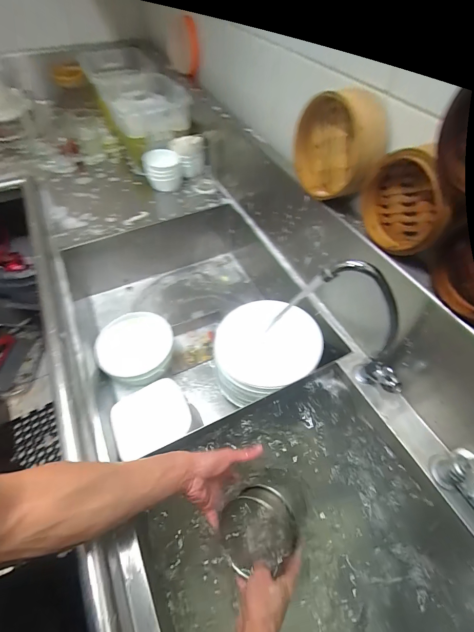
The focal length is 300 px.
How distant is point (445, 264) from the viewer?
1.346ft

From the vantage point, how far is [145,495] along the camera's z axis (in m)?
0.395

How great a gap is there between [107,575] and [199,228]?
0.852 m

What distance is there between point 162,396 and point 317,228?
0.476 meters

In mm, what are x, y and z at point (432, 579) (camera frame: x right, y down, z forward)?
(292, 394, 455)

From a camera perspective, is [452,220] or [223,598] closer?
[452,220]

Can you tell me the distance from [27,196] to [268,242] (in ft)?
2.493

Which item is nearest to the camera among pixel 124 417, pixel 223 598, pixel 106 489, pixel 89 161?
pixel 106 489

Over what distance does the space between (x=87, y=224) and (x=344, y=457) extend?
0.896 m

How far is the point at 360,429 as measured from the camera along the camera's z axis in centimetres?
58.1

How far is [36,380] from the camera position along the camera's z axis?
1426mm

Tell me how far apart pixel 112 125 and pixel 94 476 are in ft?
4.068

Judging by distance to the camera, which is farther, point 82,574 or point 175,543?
point 175,543

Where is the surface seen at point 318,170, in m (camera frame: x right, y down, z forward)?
(0.153, -0.275, 0.574)

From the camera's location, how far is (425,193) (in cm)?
43.5

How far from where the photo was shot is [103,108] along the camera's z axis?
1155mm

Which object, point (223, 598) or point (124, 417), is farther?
point (124, 417)

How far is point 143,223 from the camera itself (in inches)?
34.74

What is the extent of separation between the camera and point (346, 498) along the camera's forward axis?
0.519 metres

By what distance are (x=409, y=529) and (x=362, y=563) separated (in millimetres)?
94

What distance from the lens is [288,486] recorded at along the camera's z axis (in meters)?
0.532

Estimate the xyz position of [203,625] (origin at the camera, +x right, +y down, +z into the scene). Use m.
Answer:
(-0.048, 0.445, 0.439)

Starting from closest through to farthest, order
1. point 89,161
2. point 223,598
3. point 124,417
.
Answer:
point 223,598, point 124,417, point 89,161
